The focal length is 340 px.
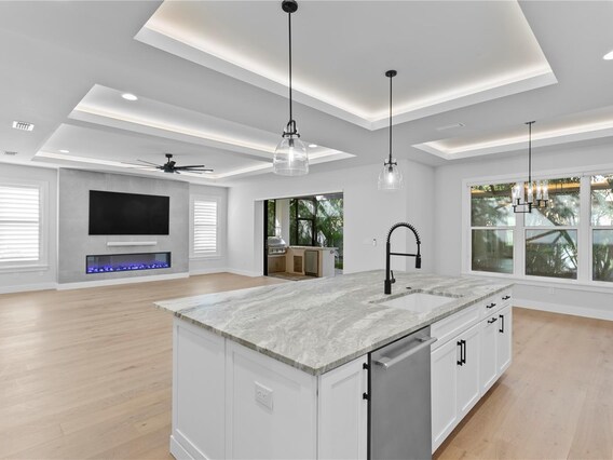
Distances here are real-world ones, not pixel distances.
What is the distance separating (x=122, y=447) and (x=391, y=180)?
301 centimetres

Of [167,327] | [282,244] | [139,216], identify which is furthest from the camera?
[282,244]

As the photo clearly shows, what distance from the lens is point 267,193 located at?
28.8ft

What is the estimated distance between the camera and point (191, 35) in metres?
2.60

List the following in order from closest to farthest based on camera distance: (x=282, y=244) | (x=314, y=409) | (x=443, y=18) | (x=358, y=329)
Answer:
(x=314, y=409) → (x=358, y=329) → (x=443, y=18) → (x=282, y=244)

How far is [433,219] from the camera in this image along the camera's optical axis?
6.64 m

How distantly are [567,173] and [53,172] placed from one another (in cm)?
993

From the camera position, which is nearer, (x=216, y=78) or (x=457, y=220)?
(x=216, y=78)

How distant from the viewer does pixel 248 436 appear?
4.98 ft

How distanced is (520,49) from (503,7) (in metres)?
0.66

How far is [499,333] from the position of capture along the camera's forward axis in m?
2.77

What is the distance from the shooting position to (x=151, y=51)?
2482 mm

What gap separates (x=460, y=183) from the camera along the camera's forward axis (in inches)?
249

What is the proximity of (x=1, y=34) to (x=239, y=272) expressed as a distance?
7984mm

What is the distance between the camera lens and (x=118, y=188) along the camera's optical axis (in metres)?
8.26

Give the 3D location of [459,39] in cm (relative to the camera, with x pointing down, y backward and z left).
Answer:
(-146, -255, -118)

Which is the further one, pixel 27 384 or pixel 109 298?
pixel 109 298

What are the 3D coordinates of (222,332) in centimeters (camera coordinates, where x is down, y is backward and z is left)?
(48, -161, 39)

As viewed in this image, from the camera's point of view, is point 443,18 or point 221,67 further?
point 221,67

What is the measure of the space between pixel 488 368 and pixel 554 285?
12.4ft

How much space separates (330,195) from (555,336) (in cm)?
593

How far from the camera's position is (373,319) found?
5.89 ft

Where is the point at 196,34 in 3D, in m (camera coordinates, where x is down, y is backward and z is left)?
(-1.47, -2.58, 0.82)
